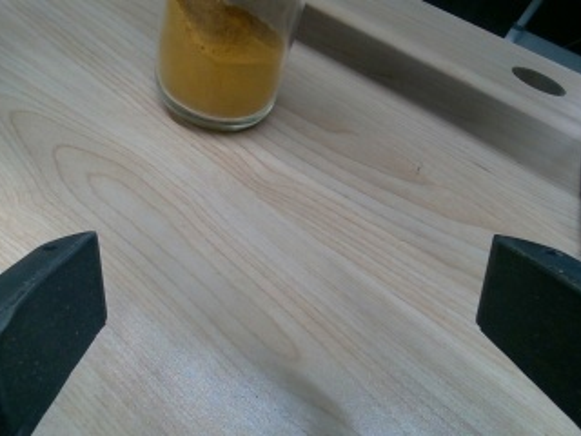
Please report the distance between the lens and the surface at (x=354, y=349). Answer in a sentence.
Relative to the camera, the surface at (x=354, y=349) sits at a depth of 18 cm.
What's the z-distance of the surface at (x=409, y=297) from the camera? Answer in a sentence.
The surface at (x=409, y=297) sits 21 cm from the camera.
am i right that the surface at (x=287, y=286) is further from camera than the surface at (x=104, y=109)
No
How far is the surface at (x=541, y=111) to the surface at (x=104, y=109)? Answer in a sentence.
The 3D distance between the surface at (x=541, y=111) and the surface at (x=104, y=109) comes to 42 cm.
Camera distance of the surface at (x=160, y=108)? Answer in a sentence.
The estimated depth of the surface at (x=160, y=108) from the camera is 25 cm.
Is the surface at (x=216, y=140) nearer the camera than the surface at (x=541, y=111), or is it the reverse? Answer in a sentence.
In this photo, of the surface at (x=216, y=140) and the surface at (x=541, y=111), the one closer to the camera is the surface at (x=216, y=140).
